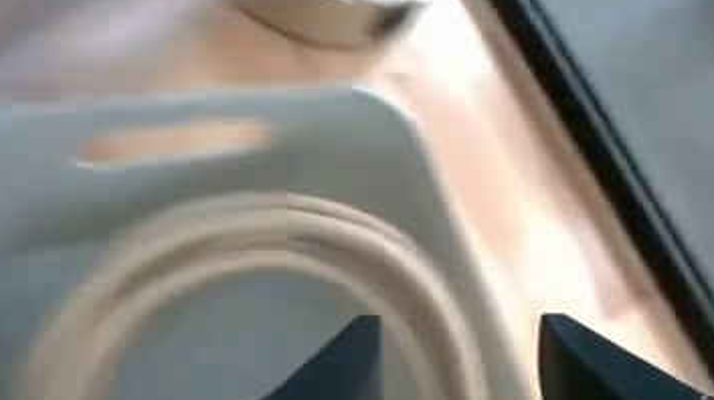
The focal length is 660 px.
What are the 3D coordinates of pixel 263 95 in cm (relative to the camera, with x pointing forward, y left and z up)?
(19.6, 2.6, 3.0)

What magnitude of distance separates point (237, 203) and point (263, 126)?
0.094 ft

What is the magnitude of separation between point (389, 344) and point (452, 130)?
16.0cm

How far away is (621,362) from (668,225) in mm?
298

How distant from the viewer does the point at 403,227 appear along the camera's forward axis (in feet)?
0.744

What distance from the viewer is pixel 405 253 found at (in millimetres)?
196

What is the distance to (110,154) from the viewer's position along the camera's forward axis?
198 mm

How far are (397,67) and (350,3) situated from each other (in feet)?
0.150

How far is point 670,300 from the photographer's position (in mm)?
349

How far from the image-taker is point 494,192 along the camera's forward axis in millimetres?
329

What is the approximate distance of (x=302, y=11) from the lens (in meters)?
0.305

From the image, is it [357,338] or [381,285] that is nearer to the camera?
[357,338]

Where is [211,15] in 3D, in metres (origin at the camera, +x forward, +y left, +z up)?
(0.302, 0.063, 0.081)

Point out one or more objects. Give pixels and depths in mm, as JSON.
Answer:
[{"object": "beige bin", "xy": [11, 142], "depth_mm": 168}]

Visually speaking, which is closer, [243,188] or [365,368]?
[365,368]

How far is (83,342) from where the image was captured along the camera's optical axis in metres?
0.188

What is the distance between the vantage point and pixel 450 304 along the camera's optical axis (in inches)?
7.68

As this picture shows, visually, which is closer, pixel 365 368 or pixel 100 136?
pixel 365 368
